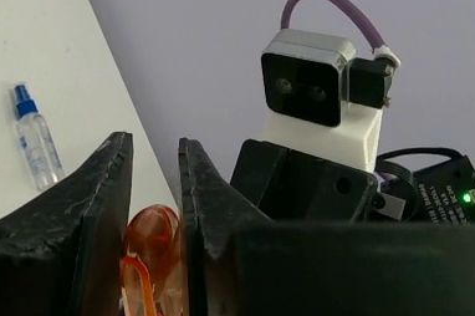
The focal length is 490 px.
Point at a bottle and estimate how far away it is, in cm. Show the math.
Position in the image: (36, 138)
Edge pixels: (20, 141), (49, 130)
Apparent size = √((49 − 20)² + (141 − 130)²) = 31 px
Actual size ≈ 3.6 cm
Distance = focal length × actual size ÷ apparent size = 490 × 3.6 ÷ 31 = 56.9 cm
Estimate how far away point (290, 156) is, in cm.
24.0
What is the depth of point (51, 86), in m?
0.671
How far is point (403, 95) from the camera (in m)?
0.719
